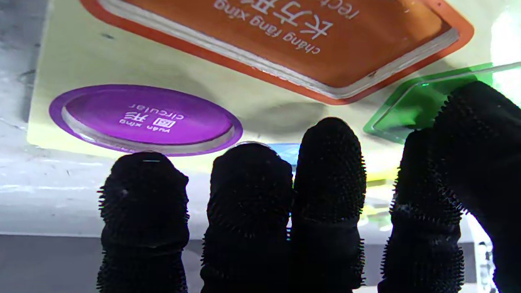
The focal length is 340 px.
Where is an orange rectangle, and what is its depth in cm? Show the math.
Position in the image: (276, 23)
Endpoints: (109, 23), (468, 23)
Size in the image = 468 - 109 = 359 px
Actual size: about 6.4 cm
Distance = focal length * actual size / size in the image = 340 * 6.4 / 359 = 6.1 cm
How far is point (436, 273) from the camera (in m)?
0.107
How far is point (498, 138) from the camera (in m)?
0.067
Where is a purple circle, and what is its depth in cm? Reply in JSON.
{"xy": [147, 122], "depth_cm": 9.7}
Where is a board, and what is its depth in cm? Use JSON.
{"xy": [94, 49], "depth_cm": 6.5}
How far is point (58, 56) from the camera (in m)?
0.067
